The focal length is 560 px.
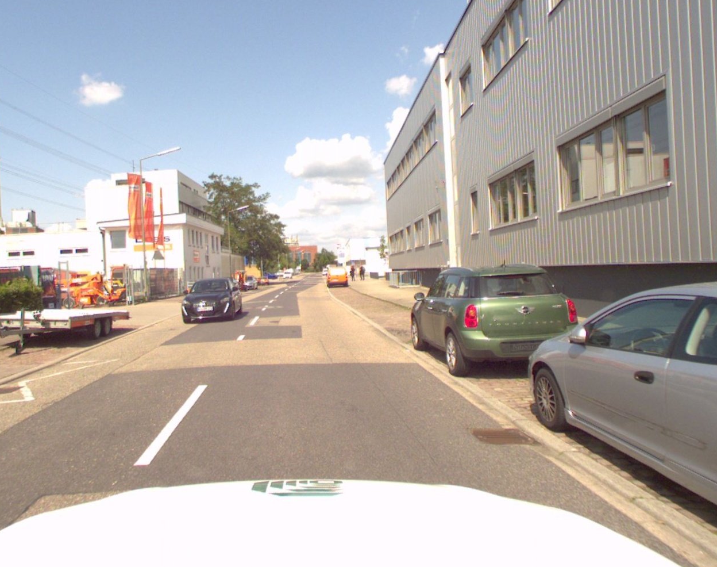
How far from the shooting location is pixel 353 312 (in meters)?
20.9

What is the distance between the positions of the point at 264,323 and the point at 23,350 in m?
6.69

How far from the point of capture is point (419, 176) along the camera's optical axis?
3344 cm

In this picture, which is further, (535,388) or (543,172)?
(543,172)

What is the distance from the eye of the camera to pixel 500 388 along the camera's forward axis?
744 centimetres

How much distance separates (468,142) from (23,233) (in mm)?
34742

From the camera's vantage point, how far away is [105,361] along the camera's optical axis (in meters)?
10.1

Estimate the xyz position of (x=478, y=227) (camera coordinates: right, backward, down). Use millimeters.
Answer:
(4454, -22262, -2151)

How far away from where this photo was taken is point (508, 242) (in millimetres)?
18455

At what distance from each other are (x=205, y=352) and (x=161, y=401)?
14.1ft

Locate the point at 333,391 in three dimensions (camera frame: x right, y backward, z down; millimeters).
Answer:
(-366, -7047, 1341)

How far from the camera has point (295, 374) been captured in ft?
26.7

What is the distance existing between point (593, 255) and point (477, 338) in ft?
20.1

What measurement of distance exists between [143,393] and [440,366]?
181 inches

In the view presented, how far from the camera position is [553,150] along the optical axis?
47.5 feet

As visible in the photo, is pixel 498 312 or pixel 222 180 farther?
pixel 222 180

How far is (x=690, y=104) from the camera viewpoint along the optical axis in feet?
30.5

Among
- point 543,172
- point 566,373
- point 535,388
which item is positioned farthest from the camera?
point 543,172

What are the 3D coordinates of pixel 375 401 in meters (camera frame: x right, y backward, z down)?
(0.14, -6.54, 1.34)

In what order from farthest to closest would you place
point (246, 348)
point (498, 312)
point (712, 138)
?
point (246, 348) → point (712, 138) → point (498, 312)

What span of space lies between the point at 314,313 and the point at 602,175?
36.0 ft

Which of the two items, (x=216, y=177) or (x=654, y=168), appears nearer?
(x=654, y=168)

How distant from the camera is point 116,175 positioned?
66.4 meters
